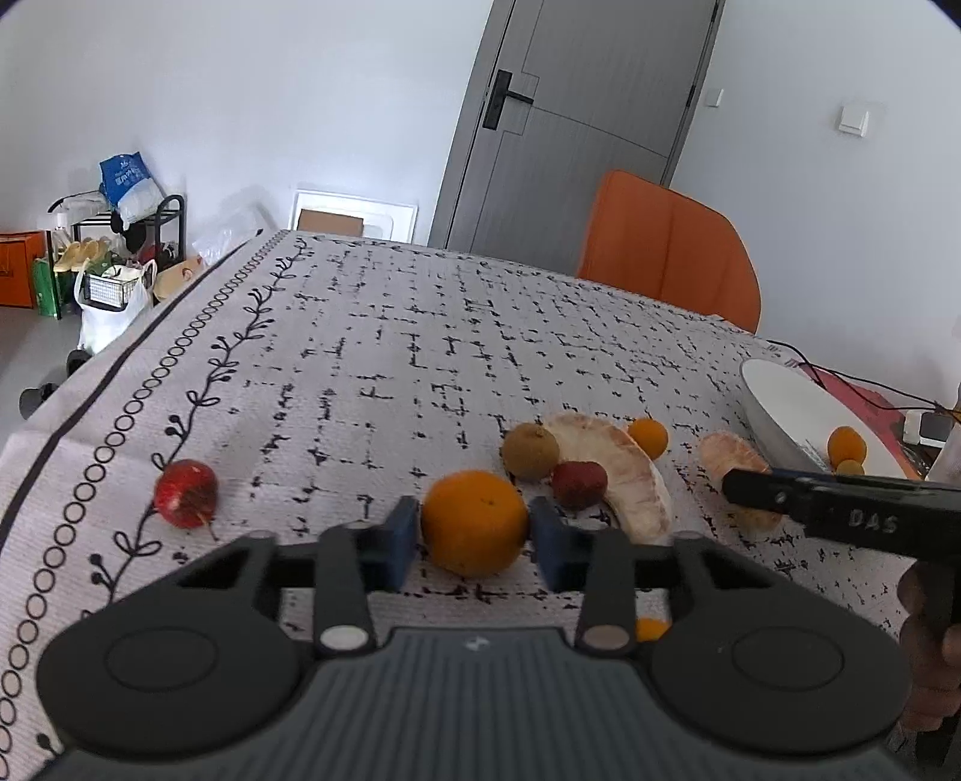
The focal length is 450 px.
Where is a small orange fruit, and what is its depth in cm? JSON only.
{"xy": [472, 516], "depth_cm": 13.4}
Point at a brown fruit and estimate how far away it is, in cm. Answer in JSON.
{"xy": [528, 449], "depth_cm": 20.0}
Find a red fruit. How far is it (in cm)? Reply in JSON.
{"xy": [185, 492], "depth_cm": 12.7}
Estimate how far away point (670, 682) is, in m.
0.05
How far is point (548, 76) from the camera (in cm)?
130.8
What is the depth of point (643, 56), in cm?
126.7
